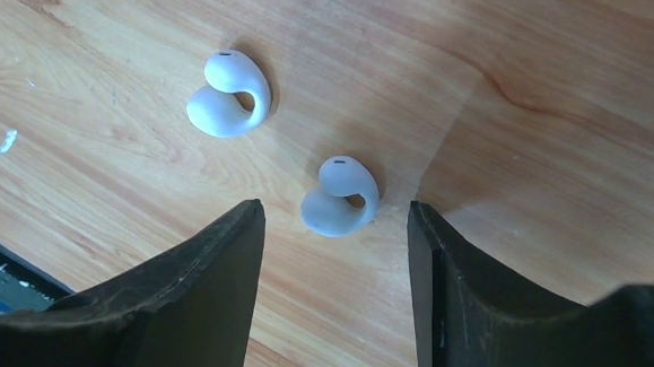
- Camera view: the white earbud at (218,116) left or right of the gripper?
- Left
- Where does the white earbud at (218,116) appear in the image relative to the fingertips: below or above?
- Above
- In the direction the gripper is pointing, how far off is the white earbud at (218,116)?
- Approx. 0.021 m
